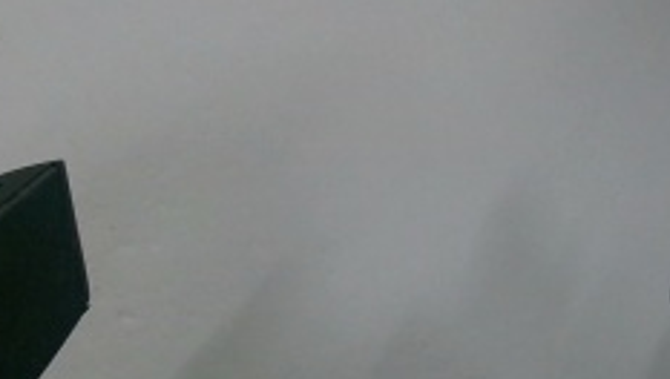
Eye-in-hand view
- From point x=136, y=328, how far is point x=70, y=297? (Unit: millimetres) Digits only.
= 44
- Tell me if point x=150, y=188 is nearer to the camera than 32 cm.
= Yes
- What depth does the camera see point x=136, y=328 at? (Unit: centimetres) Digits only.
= 13.2
